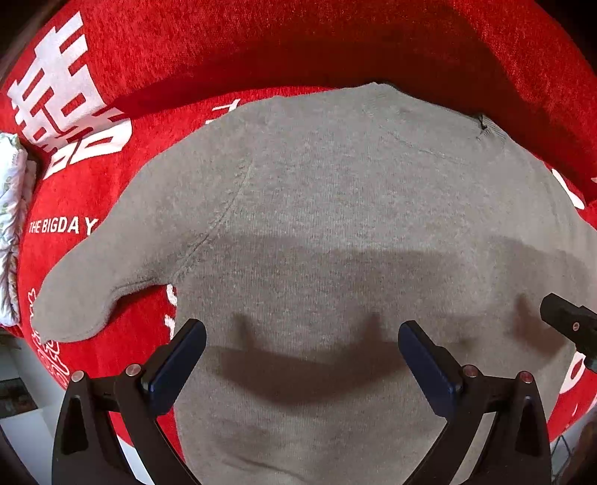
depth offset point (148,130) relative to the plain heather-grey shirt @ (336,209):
3 inches
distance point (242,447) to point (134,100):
16 inches
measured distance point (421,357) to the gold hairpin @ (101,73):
not found
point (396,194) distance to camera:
6 inches
